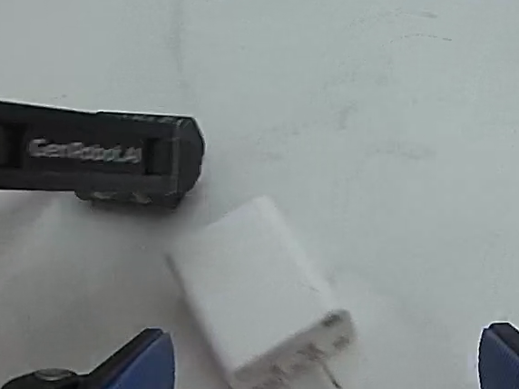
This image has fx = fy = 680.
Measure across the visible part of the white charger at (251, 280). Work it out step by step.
Real size ≈ 5.7 cm
Opposite edges: (218, 220), (301, 371)
Size in pixels = √((301 - 218)² + (371 - 220)²) = 172 px
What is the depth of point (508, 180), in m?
0.237
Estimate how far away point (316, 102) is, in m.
0.276
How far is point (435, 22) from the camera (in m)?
0.292
